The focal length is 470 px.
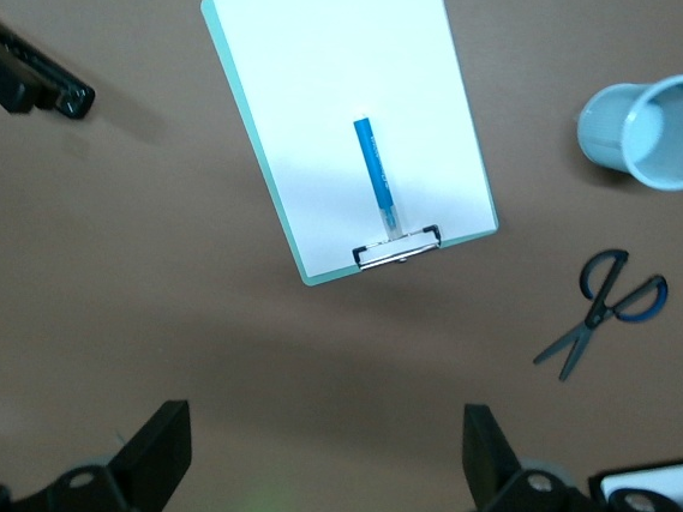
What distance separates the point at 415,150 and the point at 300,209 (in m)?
0.135

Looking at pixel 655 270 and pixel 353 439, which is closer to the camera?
pixel 655 270

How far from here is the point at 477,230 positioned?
0.485m

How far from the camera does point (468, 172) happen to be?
1.537ft

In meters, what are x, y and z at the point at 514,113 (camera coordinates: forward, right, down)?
(0.451, 0.172, -0.142)

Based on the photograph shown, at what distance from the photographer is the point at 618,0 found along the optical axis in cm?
41.3

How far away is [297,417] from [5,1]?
1.774 feet

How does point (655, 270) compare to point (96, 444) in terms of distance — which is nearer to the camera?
point (655, 270)

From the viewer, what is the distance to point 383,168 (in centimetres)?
47.6

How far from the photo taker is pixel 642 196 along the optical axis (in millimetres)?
461

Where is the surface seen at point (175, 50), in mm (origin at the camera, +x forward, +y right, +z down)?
(465, -165, -205)

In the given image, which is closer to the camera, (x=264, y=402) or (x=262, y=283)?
(x=262, y=283)

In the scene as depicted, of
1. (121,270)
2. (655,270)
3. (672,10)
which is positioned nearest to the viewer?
(672,10)

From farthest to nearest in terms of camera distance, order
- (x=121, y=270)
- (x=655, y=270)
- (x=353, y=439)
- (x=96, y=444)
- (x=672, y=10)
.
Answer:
(x=96, y=444), (x=353, y=439), (x=121, y=270), (x=655, y=270), (x=672, y=10)

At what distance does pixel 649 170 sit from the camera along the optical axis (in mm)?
404

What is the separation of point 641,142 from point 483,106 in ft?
0.524

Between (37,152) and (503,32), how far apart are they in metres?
0.498

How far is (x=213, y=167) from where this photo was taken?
0.495 meters

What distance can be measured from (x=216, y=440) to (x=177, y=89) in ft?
1.386

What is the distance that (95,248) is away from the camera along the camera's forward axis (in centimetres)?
53.5

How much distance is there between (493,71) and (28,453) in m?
0.737

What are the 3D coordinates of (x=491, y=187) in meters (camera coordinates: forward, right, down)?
(0.474, 0.156, -0.071)

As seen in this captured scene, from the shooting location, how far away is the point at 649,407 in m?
0.529
